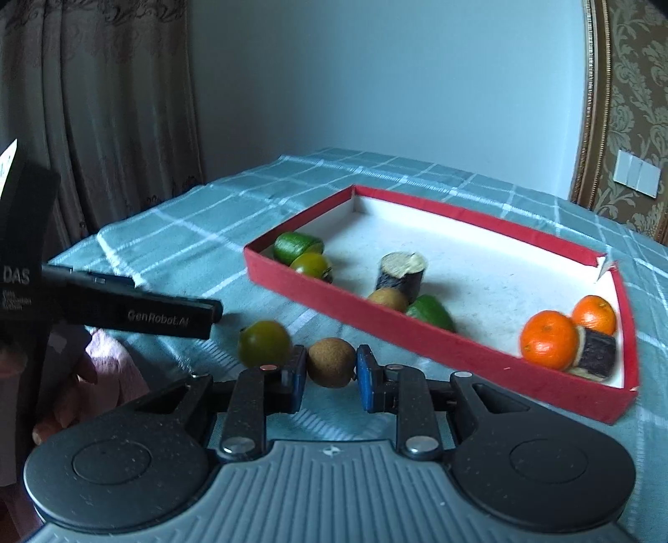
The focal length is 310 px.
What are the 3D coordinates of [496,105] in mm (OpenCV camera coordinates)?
(437, -456, 646)

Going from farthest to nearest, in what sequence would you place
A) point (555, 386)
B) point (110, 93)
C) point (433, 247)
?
1. point (110, 93)
2. point (433, 247)
3. point (555, 386)

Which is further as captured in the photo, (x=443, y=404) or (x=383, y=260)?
(x=383, y=260)

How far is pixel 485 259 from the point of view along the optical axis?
28.8 centimetres

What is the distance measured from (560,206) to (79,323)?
0.656 m

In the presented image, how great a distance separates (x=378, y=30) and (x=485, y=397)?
0.916m

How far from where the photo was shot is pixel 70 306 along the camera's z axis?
0.376 feet

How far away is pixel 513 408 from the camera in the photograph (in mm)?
68

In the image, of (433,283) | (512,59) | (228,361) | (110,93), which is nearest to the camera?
(228,361)

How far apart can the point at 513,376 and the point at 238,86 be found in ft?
3.540

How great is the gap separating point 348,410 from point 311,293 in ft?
0.297

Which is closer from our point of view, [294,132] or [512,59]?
[512,59]

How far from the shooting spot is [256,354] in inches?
6.67

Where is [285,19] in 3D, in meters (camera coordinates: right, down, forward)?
(-0.138, -0.790, 0.700)

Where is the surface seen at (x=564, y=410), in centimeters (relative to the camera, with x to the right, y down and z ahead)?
(15.0, 8.5, 14.5)

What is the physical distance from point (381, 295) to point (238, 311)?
0.370ft

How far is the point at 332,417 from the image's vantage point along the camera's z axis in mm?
162

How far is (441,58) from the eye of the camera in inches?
24.94

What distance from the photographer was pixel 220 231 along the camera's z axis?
358 mm

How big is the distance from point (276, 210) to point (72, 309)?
0.309 meters

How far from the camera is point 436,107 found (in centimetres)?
71.7

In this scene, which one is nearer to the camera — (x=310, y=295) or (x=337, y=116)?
(x=310, y=295)

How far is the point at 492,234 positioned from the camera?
30.3cm
